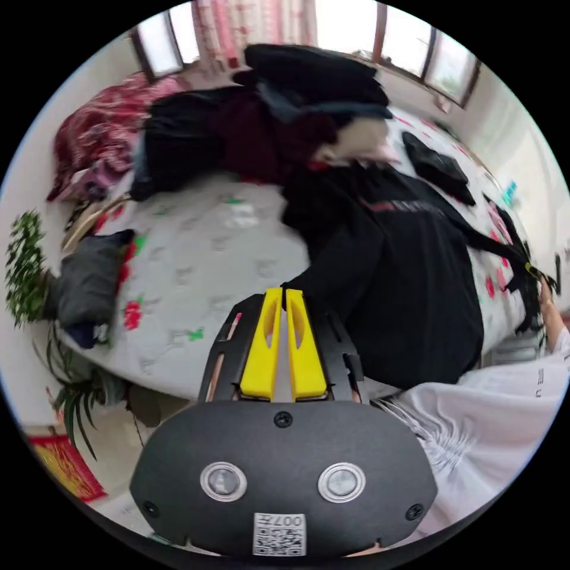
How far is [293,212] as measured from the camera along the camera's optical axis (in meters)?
0.394

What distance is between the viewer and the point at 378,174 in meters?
0.422

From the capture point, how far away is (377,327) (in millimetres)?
320

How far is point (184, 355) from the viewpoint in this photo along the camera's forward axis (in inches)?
12.98

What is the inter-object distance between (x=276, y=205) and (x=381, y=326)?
0.398 meters

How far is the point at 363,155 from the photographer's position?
44.8 cm

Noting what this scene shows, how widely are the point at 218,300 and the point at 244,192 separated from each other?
32.5 centimetres

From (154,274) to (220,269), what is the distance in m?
0.212

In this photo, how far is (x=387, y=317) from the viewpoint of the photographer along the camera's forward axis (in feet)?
1.041

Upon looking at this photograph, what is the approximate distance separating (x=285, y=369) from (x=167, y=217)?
557 mm

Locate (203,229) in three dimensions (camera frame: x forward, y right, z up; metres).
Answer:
(0.410, -0.229, 0.166)

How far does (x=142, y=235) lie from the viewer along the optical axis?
0.411 m

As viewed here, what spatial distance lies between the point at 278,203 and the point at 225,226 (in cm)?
15.6

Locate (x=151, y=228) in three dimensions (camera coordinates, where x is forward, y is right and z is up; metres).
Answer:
(0.416, -0.444, 0.201)

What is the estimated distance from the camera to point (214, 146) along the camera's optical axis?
348 mm

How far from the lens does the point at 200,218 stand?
16.47 inches

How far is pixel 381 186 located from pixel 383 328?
41.4 centimetres

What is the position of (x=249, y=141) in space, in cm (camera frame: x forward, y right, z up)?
(36.0, -10.7, 42.4)
